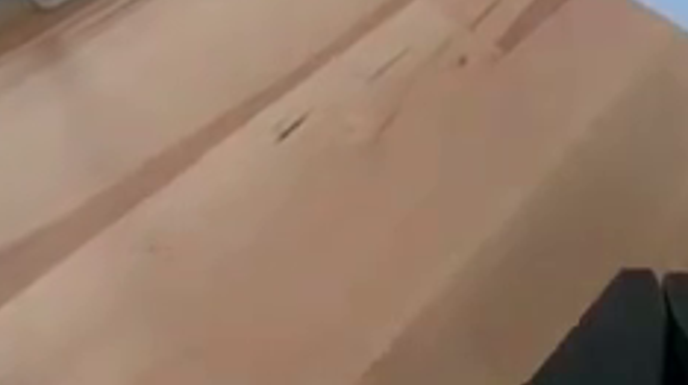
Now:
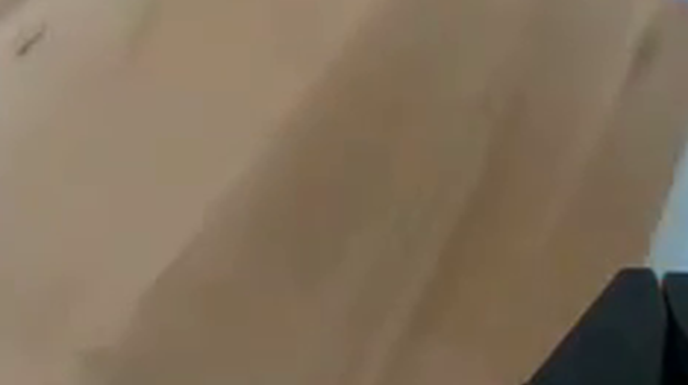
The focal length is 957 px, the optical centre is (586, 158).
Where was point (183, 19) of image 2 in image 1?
[420, 123]
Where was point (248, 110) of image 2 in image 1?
[467, 214]
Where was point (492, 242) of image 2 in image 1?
hidden
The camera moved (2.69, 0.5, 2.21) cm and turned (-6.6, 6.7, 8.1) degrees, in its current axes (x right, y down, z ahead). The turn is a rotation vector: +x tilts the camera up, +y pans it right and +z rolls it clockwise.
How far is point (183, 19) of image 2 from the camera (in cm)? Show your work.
In image 1: (420, 123)
Lens distortion: small
Corrected for the turn = (420, 123) rotated by (6.6, -6.7, -8.1) degrees = (288, 42)
Parallax in x = 288 − 183 = 105 px
Pixels from centre = 288 − 586 = -298 px
Depth = (focal length × move right − pixels from centre × move ahead) ÷ parallax = (957 × 2.69 − (-298) × 2.21) ÷ 105 = (2574.33 − (-658.58)) ÷ 105 = 3232.91 ÷ 105 = 30.8 cm
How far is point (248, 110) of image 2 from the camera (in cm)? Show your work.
In image 1: (467, 214)
Lens distortion: small
Corrected for the turn = (467, 214) rotated by (6.6, -6.7, -8.1) degrees = (353, 128)
Parallax in x = 353 − 248 = 105 px
Pixels from centre = 353 − 586 = -233 px
Depth = (focal length × move right − pixels from centre × move ahead) ÷ parallax = (957 × 2.69 − (-233) × 2.21) ÷ 105 = (2574.33 − (-514.93)) ÷ 105 = 3089.26 ÷ 105 = 29.4 cm
